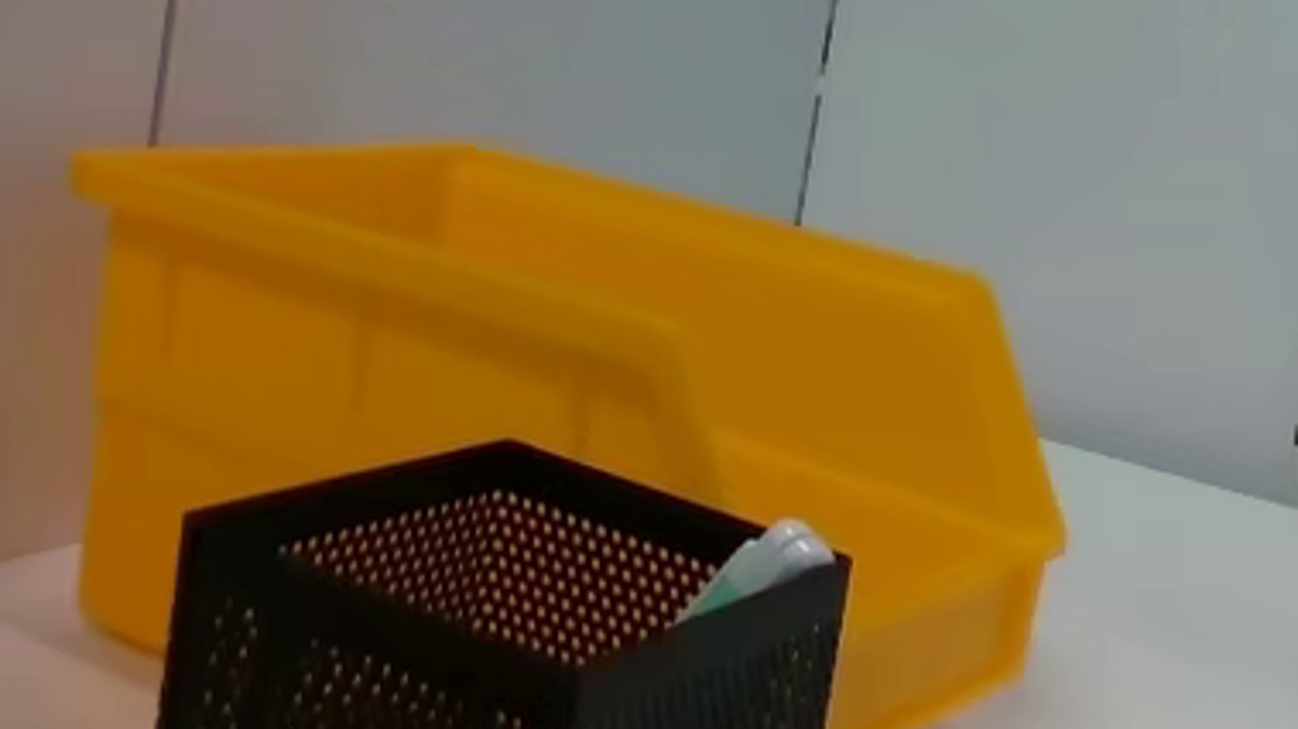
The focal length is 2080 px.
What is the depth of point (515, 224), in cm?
60.8
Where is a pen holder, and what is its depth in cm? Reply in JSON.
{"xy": [488, 713], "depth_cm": 27.5}
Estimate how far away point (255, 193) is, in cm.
55.1
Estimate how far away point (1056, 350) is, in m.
0.92
